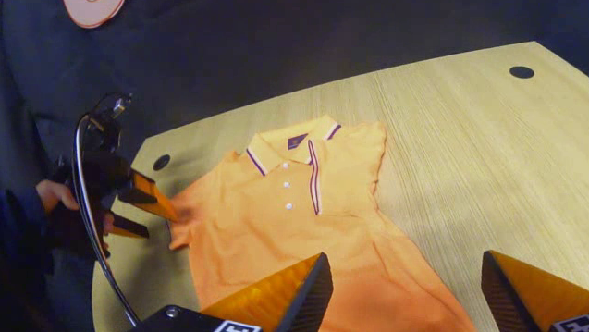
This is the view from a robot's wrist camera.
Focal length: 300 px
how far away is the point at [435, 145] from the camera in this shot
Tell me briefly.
Estimated at 39.1 cm.
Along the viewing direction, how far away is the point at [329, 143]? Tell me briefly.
45.6 cm, roughly.
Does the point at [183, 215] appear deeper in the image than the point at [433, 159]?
yep
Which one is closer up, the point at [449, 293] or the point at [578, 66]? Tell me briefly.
It's the point at [449, 293].
